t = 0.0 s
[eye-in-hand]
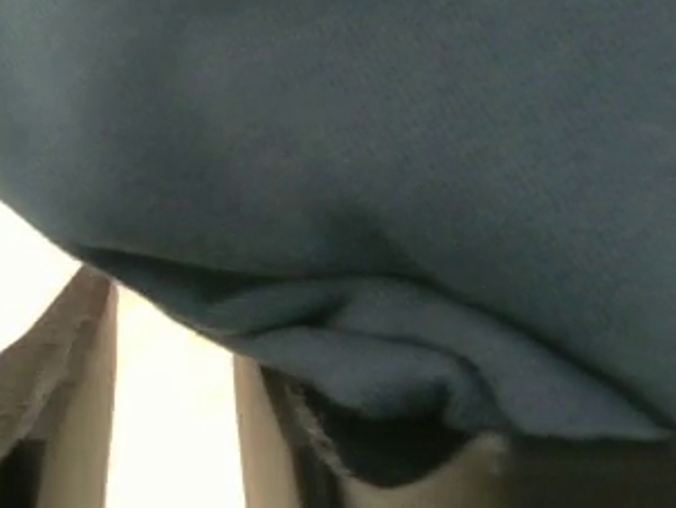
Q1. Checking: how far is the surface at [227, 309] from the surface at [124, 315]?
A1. 124 millimeters

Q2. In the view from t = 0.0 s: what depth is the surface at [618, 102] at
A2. 86 millimeters

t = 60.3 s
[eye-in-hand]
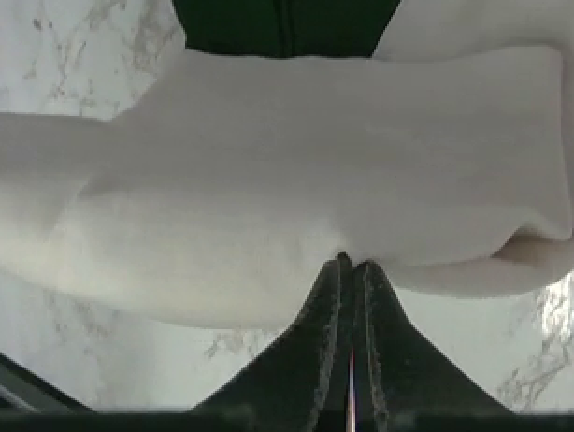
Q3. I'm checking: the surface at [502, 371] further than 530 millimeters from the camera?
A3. nope

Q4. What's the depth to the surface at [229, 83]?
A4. 341 millimeters

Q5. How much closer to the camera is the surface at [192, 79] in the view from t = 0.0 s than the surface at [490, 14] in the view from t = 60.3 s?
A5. 181 millimeters

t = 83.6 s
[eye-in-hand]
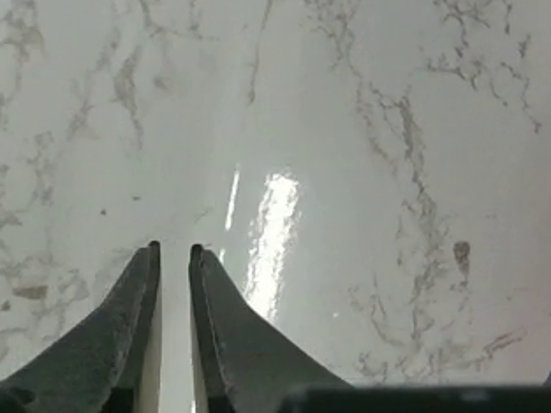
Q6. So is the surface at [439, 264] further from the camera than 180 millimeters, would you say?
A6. yep

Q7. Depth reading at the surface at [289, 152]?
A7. 334 millimeters

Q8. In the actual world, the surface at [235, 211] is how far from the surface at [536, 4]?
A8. 162 millimeters

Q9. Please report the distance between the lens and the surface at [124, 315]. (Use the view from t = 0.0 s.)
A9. 223 millimeters

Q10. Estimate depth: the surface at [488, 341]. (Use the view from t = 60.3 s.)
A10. 318 millimeters

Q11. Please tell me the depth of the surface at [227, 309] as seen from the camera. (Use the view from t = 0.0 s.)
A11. 107 millimeters

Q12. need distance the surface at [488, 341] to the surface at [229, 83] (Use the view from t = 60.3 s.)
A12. 166 millimeters

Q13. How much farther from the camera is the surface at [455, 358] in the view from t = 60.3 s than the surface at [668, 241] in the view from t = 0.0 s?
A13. 242 millimeters

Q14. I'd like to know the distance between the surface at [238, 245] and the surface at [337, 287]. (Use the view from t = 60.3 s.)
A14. 70 millimeters

